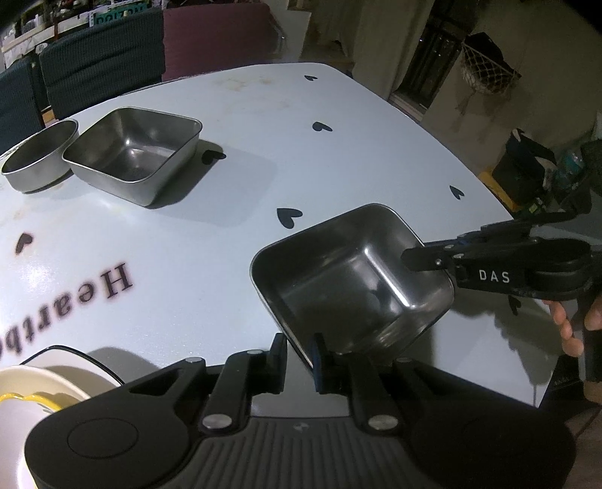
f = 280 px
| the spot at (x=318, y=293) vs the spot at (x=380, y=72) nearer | The spot at (x=318, y=293). |
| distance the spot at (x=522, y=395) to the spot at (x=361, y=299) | 203 mm. |
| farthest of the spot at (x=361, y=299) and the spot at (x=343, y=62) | The spot at (x=343, y=62). |
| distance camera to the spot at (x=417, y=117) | 1861 mm. |
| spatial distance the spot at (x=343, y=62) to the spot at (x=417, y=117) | 810 mm. |
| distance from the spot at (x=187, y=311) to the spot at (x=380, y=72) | 2459 mm. |
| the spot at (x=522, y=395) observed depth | 197 mm. |
